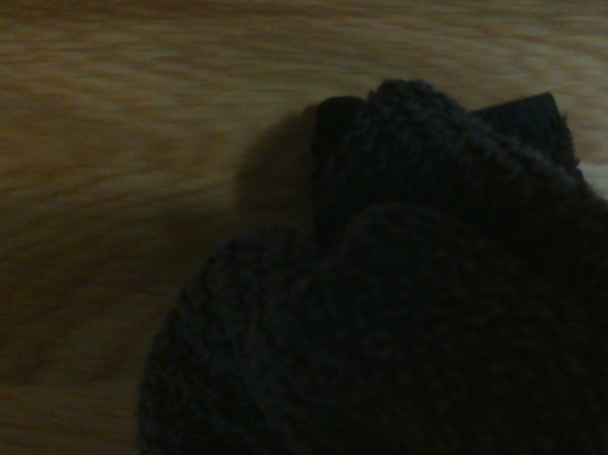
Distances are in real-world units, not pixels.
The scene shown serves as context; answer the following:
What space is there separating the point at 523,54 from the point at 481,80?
0.046 ft

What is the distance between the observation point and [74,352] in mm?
190

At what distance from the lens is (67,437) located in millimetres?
187

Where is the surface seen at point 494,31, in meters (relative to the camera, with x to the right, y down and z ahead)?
(0.052, -0.054, 0.200)

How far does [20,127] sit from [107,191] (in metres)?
0.029

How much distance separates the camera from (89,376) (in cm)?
18.9

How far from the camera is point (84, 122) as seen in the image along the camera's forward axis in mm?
198

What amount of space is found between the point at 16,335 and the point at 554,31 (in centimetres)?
16.3

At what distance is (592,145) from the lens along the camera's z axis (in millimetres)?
196

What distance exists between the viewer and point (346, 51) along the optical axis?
7.87 inches

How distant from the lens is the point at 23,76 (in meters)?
0.199

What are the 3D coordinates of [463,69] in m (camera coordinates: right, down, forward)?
(0.044, -0.043, 0.199)

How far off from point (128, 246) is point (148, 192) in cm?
1.5

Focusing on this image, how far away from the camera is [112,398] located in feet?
0.618

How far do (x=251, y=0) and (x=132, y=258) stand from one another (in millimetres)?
77

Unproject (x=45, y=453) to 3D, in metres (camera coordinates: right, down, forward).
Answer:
(-0.063, 0.055, 0.187)

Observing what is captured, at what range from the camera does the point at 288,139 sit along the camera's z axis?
19.7 centimetres

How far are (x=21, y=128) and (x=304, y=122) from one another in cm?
7.4
